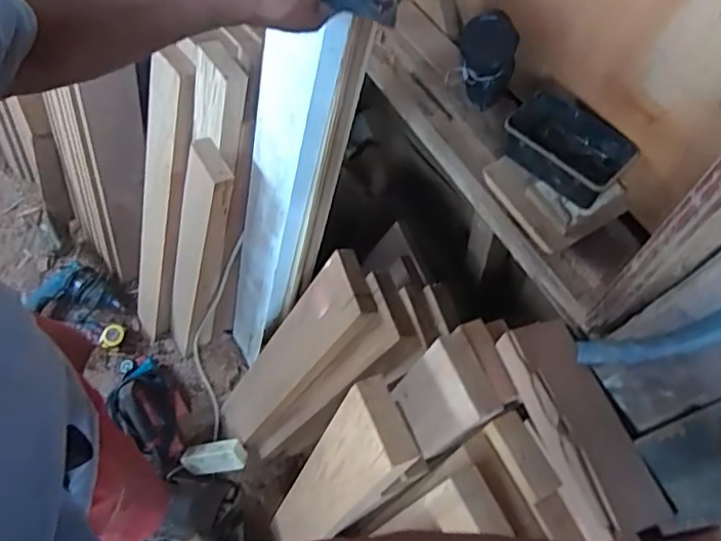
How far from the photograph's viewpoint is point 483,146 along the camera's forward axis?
785 mm

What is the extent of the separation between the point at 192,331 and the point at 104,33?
3.209ft

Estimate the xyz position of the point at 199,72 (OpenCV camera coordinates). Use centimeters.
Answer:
(-24.3, -29.9, 86.9)

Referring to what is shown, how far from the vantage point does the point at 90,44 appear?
48.4 cm

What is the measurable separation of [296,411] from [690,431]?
72.5 centimetres

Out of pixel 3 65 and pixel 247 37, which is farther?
pixel 247 37

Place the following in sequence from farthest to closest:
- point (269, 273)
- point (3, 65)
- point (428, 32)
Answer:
point (269, 273), point (428, 32), point (3, 65)

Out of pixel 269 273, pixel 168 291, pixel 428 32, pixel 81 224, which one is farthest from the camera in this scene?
pixel 81 224

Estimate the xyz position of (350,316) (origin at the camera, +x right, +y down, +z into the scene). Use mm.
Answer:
(-15, 69, 872)

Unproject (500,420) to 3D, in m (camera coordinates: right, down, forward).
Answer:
(0.162, 0.174, 0.666)

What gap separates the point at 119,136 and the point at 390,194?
548 mm

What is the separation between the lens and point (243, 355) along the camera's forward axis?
4.630ft

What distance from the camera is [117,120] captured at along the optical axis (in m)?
1.11

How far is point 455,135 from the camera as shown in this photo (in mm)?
800

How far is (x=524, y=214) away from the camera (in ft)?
2.34

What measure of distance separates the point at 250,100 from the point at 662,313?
2.136 feet

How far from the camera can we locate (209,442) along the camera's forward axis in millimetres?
1275

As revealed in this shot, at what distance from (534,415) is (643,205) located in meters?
0.28

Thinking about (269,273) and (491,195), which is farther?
(269,273)

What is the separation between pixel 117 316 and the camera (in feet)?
4.74

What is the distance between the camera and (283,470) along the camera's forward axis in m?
1.27

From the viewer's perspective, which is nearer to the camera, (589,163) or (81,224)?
(589,163)

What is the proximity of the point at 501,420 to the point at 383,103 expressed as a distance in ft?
2.51
